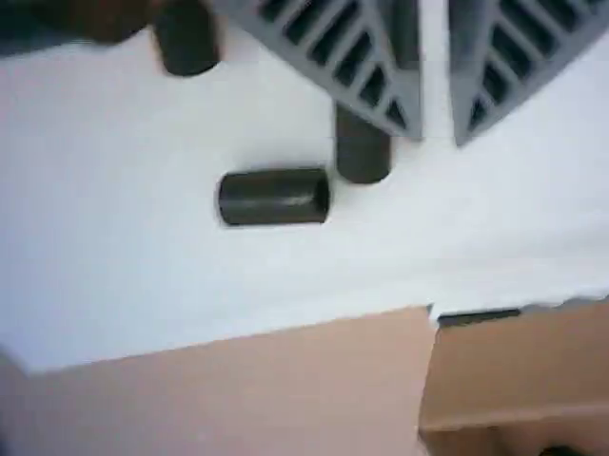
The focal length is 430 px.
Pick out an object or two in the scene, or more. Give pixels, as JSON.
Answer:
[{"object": "sleeve", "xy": [274, 197]}]

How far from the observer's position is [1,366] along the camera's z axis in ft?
0.702
